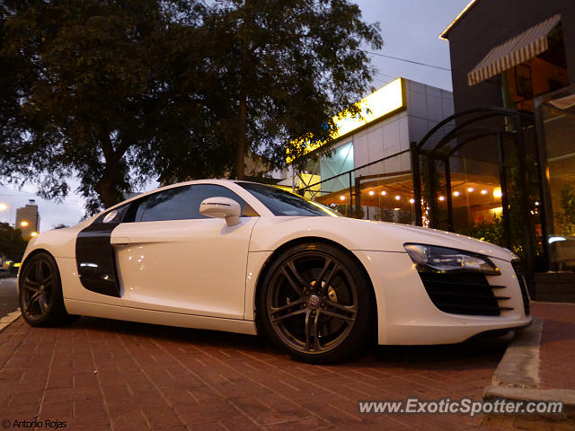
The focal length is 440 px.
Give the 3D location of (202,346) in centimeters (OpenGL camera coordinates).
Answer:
(-65, -100, -335)

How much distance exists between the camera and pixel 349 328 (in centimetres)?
260

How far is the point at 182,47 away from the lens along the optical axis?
328 inches

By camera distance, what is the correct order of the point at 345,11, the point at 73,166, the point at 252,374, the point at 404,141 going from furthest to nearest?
the point at 404,141 > the point at 73,166 > the point at 345,11 > the point at 252,374

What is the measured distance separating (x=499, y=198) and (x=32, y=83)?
34.5 ft

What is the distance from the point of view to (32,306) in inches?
174

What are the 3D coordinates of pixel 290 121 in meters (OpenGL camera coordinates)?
(0.06, 1.81, -8.40)

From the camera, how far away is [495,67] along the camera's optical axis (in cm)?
1270

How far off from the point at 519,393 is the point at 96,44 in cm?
861

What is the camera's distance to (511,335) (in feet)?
11.8

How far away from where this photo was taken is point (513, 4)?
45.8ft

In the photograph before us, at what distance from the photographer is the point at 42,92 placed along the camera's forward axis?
26.5 feet

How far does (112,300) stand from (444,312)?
2685 mm

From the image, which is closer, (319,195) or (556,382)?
(556,382)

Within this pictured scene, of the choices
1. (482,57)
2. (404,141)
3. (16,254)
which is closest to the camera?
(482,57)

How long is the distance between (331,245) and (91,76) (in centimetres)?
668

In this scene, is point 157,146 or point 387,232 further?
point 157,146

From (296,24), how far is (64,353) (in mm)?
7337

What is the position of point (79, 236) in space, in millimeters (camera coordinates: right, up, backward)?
(-1981, -201, -4156)

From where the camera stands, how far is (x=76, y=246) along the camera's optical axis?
4.12m

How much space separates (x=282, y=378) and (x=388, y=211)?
963 centimetres

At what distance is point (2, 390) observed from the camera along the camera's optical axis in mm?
2248

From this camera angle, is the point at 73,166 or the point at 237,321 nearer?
the point at 237,321
